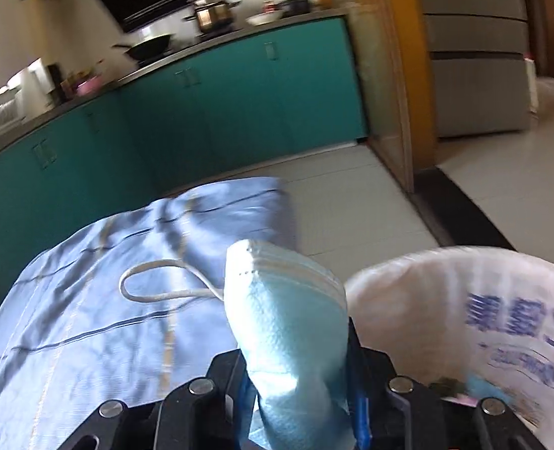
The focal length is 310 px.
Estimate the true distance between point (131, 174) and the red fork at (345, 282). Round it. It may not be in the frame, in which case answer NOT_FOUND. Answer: NOT_FOUND
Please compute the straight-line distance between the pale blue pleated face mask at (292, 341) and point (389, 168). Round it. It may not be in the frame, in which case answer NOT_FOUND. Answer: 142 centimetres
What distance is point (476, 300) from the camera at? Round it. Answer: 23 centimetres
